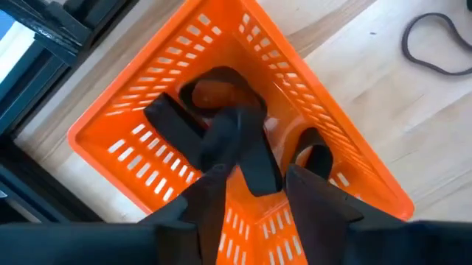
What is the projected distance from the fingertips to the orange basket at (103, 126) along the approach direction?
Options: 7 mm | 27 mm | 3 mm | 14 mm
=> 27 mm
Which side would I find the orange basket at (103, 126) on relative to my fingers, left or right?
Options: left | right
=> left
